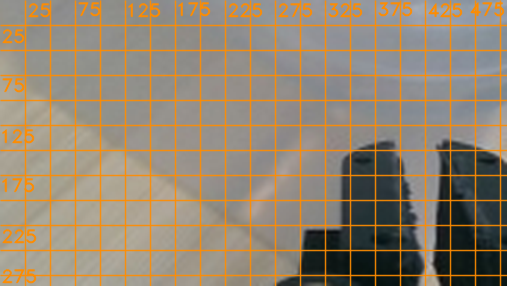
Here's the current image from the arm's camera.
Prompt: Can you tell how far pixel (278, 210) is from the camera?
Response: About 8.3in.

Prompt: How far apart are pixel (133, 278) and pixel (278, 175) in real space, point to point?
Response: About 2.2in.

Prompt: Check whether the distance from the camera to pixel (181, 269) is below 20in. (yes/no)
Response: Yes.

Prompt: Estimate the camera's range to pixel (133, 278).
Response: About 7.9in.

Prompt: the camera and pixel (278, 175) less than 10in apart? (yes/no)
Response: Yes.

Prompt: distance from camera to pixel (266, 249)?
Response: About 8.0in.

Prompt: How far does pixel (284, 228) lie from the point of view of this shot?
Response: About 8.2in.

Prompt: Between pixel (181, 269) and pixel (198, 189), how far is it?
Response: About 1.1in.

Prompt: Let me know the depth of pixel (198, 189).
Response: About 8.6in.

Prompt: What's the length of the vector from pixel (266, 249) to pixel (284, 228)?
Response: About 0.4in.

